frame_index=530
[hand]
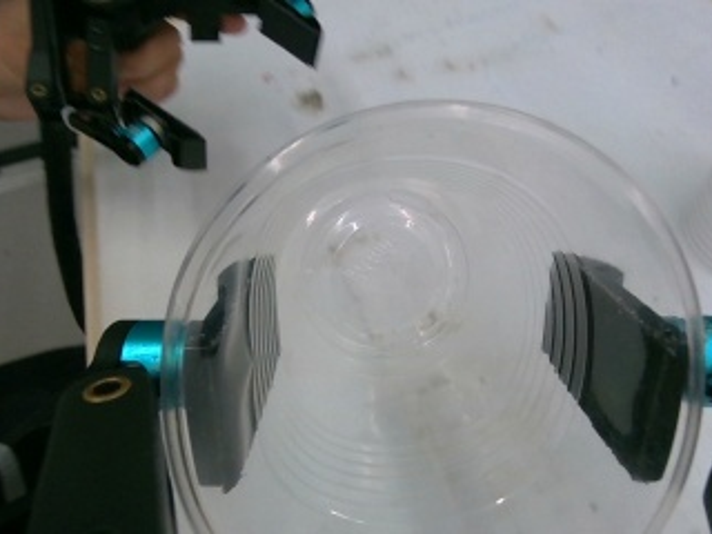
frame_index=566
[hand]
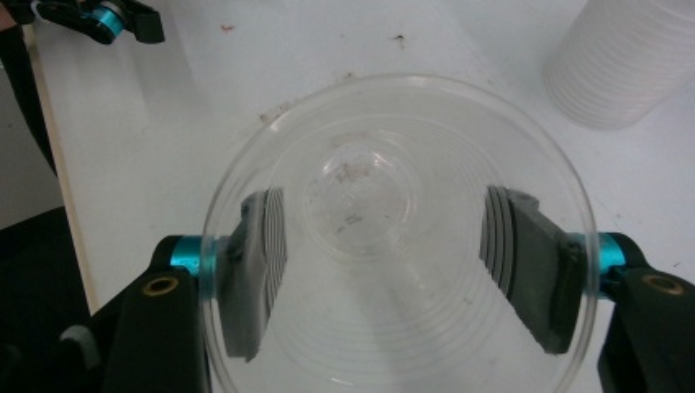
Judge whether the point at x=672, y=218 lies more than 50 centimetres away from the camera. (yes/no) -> no
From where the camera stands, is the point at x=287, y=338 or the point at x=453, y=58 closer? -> the point at x=287, y=338
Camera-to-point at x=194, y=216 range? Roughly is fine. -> 23 centimetres
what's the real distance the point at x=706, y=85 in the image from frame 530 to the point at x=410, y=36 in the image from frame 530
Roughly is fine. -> 22 centimetres
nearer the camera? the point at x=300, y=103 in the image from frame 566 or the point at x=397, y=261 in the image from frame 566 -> the point at x=397, y=261 in the image from frame 566
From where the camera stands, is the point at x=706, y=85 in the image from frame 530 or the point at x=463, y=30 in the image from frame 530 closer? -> the point at x=706, y=85 in the image from frame 530
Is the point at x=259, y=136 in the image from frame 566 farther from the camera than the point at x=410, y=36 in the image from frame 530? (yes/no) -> no
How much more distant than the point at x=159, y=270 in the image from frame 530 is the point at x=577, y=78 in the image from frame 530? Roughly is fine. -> 5 centimetres
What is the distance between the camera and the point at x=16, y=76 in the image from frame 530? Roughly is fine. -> 25 centimetres
